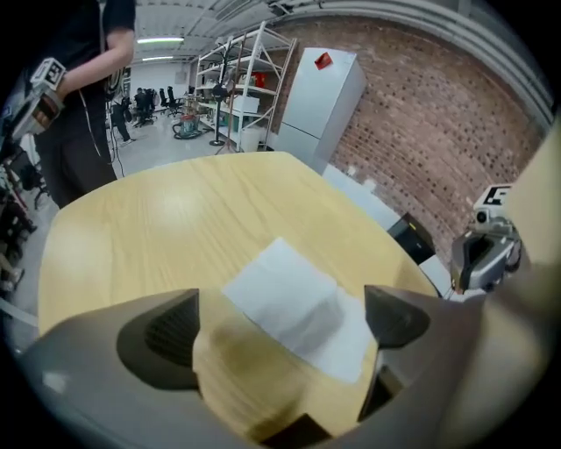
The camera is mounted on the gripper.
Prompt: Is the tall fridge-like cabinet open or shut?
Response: Shut

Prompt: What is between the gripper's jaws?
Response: A white sheet of tissue or cloth lies on the table between the open jaws, but it isn't clear whether they touch it.

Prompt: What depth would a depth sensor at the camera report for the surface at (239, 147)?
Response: About 189.8 cm.

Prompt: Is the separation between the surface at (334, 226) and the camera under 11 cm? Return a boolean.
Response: False

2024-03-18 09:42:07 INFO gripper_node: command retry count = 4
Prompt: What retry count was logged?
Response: 4

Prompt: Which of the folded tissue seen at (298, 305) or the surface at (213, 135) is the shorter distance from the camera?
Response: The folded tissue seen at (298, 305).

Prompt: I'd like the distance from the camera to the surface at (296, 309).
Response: About 12.0 cm.

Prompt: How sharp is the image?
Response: Somewhat soft and blurry

